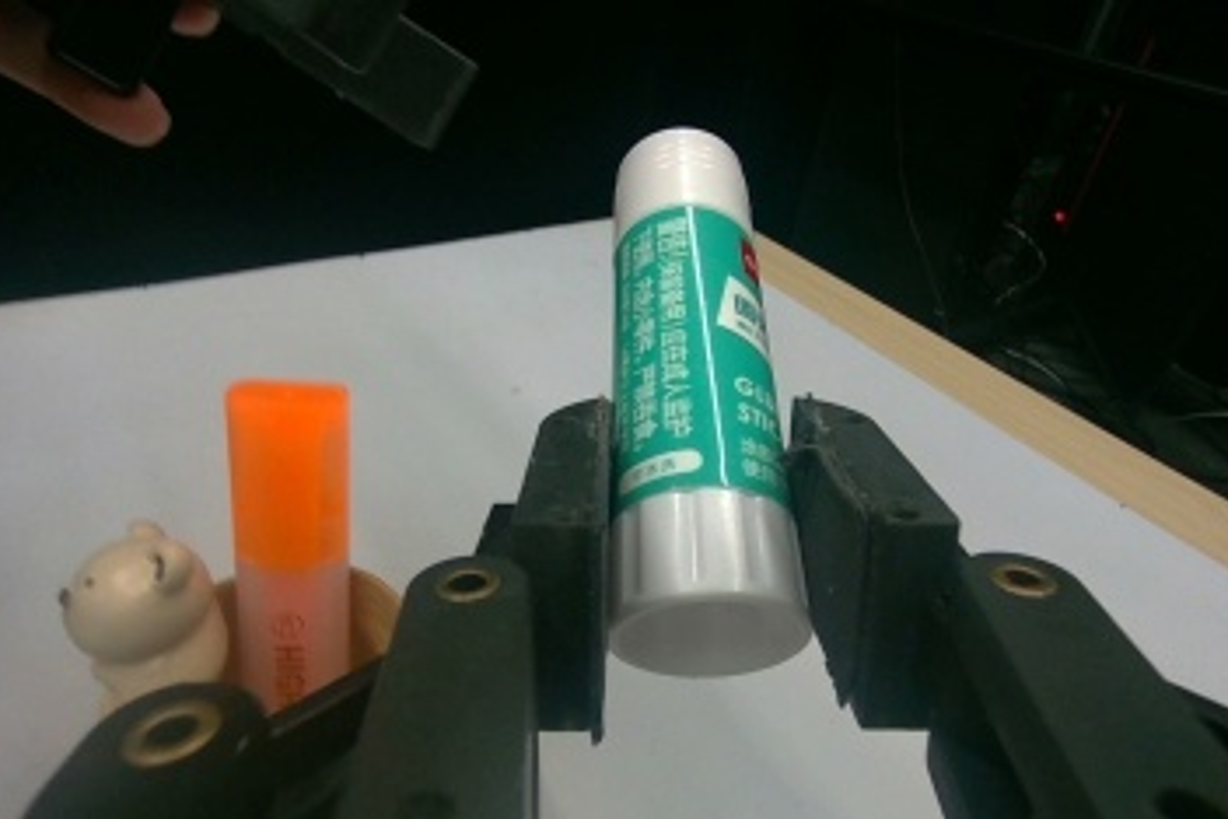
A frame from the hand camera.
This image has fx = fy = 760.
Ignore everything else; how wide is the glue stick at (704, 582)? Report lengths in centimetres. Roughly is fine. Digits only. 2
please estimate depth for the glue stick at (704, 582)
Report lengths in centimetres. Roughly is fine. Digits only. 8
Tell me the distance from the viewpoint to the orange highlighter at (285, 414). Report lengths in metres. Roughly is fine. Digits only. 0.15
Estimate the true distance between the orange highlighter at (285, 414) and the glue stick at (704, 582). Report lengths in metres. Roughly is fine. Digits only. 0.11
